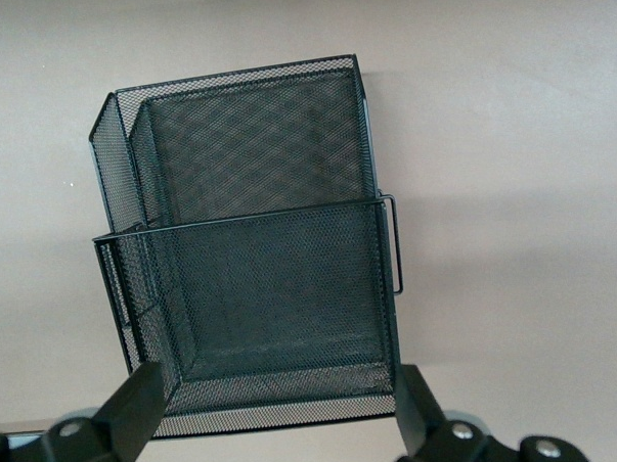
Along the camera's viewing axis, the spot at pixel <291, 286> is 48cm out.
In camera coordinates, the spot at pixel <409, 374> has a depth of 14cm.
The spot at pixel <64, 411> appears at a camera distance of 54cm.
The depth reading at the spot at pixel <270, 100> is 45cm.
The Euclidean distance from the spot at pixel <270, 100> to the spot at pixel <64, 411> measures 50cm.
